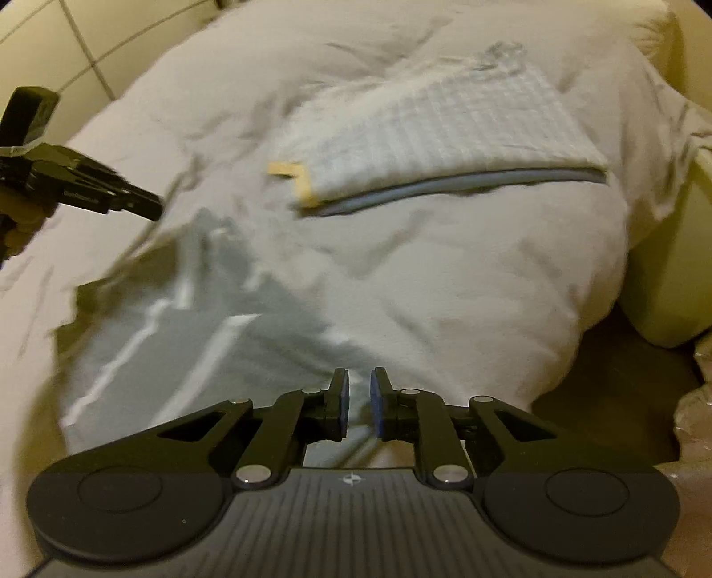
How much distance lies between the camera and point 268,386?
210 millimetres

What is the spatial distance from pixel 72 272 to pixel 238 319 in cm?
35.4

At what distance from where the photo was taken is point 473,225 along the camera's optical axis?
245 mm

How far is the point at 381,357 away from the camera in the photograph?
0.21m

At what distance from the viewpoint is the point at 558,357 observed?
0.775 ft

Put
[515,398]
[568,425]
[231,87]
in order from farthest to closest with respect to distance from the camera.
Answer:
[568,425] > [231,87] > [515,398]

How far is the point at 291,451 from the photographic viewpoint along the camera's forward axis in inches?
2.71

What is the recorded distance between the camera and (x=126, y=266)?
1.025 ft

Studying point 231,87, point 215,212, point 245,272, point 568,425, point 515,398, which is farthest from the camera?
point 568,425

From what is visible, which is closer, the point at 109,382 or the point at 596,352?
the point at 109,382

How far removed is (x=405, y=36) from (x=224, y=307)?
0.54 meters

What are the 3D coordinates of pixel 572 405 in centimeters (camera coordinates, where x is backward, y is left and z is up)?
(-64.5, -52.9, -24.9)

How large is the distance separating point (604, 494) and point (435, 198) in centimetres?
26.1

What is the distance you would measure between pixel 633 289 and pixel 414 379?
806 mm

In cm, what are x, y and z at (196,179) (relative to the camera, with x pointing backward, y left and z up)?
(-39.5, 21.0, 16.5)

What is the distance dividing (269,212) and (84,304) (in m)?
0.25

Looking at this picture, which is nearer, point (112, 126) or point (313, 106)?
point (313, 106)

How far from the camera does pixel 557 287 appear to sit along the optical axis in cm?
22.5

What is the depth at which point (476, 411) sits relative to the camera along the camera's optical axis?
83mm

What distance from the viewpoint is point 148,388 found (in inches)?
8.71

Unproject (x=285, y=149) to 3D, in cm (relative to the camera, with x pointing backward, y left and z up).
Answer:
(-33.0, 7.2, 16.5)

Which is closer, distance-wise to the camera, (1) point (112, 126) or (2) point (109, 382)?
(2) point (109, 382)

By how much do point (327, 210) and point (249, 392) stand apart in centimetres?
16.6
